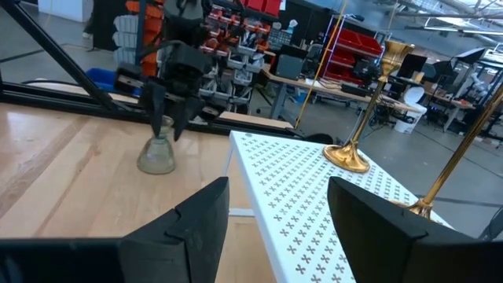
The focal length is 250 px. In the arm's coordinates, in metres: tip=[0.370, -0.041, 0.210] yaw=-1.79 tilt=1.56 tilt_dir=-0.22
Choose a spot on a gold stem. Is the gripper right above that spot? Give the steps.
Gold stem: pixel (468, 137)
Going straight down, the gripper lands: below the image
Gap right in the image: about 0.170 m
Gap up in the image: about 0.103 m
Image right, in the arm's axes = (cos(yaw), sin(yaw)) = (cos(-1.79), sin(-1.79)) = (-0.217, -0.976)
Image up, in the arm's axes = (-sin(yaw), cos(yaw)) = (0.976, -0.217)
Move = gap right * image right + gap up * image up = 0.170 * (-0.217, -0.976) + 0.103 * (0.976, -0.217) = (0.064, -0.188) m
Goal = tip + move = (0.370, -0.041) + (0.064, -0.188) = (0.434, -0.229) m
Distance to move = sqrt(0.064^2 + (-0.188)^2) = 0.199 m
Lined up (within 0.02 m)? 0.199 >= 0.02, so no
